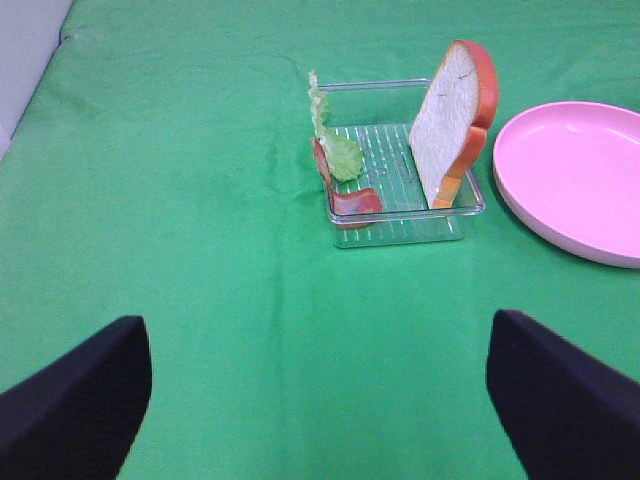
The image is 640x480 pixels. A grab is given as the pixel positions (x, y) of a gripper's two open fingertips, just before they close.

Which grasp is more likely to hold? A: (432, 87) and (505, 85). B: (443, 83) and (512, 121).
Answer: A

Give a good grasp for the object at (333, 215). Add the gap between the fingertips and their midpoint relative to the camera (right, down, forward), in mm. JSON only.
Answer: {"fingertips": [[300, 176], [343, 169]], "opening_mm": 43, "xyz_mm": [4, -43, 473]}

